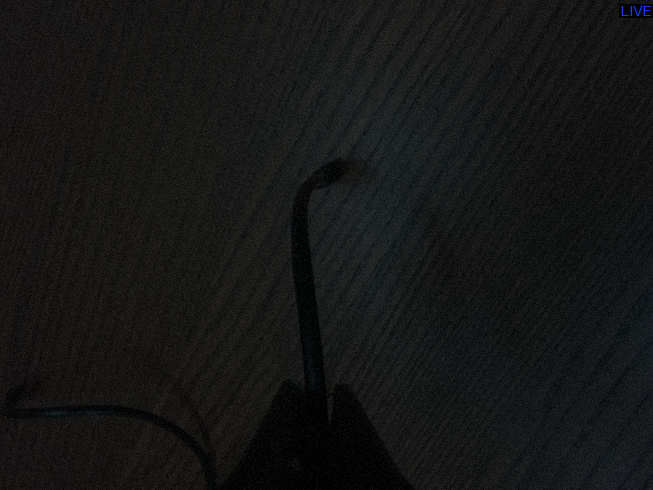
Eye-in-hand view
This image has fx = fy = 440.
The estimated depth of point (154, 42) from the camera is 22 cm.
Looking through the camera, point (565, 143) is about 18 cm away.
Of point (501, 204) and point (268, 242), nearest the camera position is point (501, 204).
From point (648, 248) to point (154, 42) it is 25 cm.
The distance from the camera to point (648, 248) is 17 cm.
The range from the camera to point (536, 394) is 20 cm.
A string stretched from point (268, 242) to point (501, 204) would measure 11 cm.
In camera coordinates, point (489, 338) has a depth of 20 cm.
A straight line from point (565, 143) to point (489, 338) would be 9 cm long.
